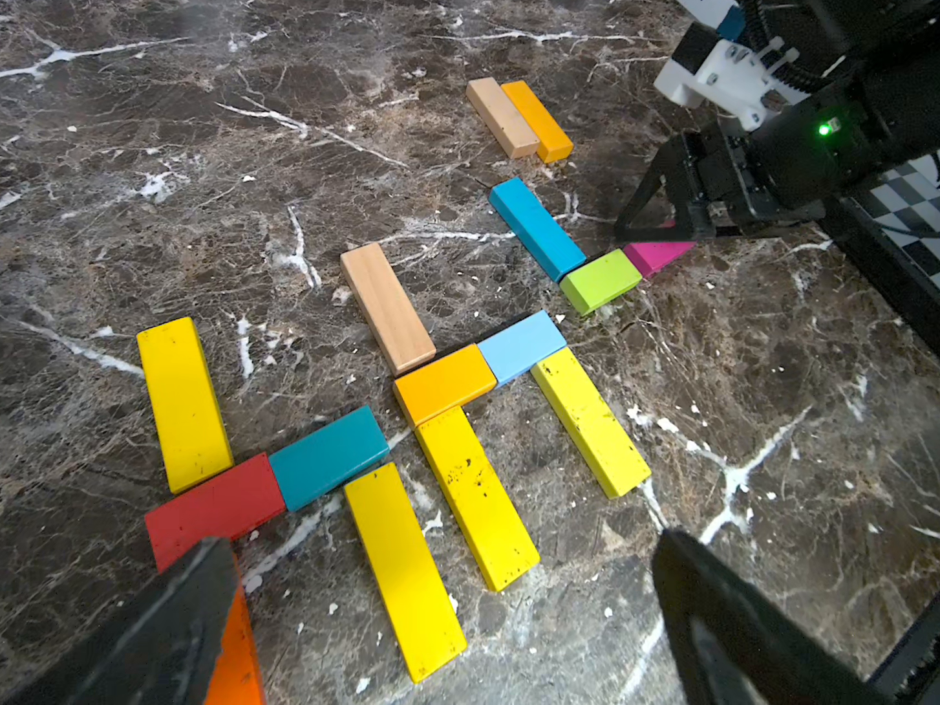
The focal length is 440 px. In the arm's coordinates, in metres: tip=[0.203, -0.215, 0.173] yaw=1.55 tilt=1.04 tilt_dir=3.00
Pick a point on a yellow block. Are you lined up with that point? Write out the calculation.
Yellow block: at (404, 566)
Going straight down, the gripper lands at: (382, 577)
Offset right in the picture ≈ 0.011 m
Offset up in the picture ≈ 0.004 m
Picture right, in the arm's axes = (cos(yaw), sin(yaw)) = (cos(1.55), sin(1.55)) = (0.021, 1.000)
Picture up, in the arm's axes = (-sin(yaw), cos(yaw)) = (-1.000, 0.021)
Move = offset right × picture right + offset up × picture up = 0.011 × (0.021, 1.000) + 0.004 × (-1.000, 0.021) = (-0.004, 0.011) m
New position = tip + move = (0.203, -0.215) + (-0.004, 0.011) = (0.199, -0.204) m
Distance to move = √((-0.004)² + 0.011²) = 0.012 m
Lined up (within 0.02 m)? 0.012 < 0.02, so yes
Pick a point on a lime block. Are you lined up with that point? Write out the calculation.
Lime block: at (600, 279)
Going straight down, the gripper lands at: (382, 577)
Offset right in the picture ≈ 0.154 m
Offset up in the picture ≈ 0.184 m
Picture right, in the arm's axes = (cos(yaw), sin(yaw)) = (cos(1.55), sin(1.55)) = (0.021, 1.000)
Picture up, in the arm's axes = (-sin(yaw), cos(yaw)) = (-1.000, 0.021)
Move = offset right × picture right + offset up × picture up = 0.154 × (0.021, 1.000) + 0.184 × (-1.000, 0.021) = (-0.181, 0.158) m
New position = tip + move = (0.203, -0.215) + (-0.181, 0.158) = (0.022, -0.057) m
Distance to move = √((-0.181)² + 0.158²) = 0.240 m
Lined up (within 0.02 m)? 0.240 ≥ 0.02, so no
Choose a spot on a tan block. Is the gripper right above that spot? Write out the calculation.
Tan block: at (385, 310)
Going straight down, the gripper lands at: (382, 577)
Offset right in the picture ≈ -0.007 m
Offset up in the picture ≈ 0.144 m
Picture right, in the arm's axes = (cos(yaw), sin(yaw)) = (cos(1.55), sin(1.55)) = (0.021, 1.000)
Picture up, in the arm's axes = (-sin(yaw), cos(yaw)) = (-1.000, 0.021)
Move = offset right × picture right + offset up × picture up = -0.007 × (0.021, 1.000) + 0.144 × (-1.000, 0.021) = (-0.144, -0.004) m
New position = tip + move = (0.203, -0.215) + (-0.144, -0.004) = (0.059, -0.219) m
Distance to move = √((-0.144)² + (-0.004)²) = 0.144 m
Lined up (within 0.02 m)? 0.144 ≥ 0.02, so no
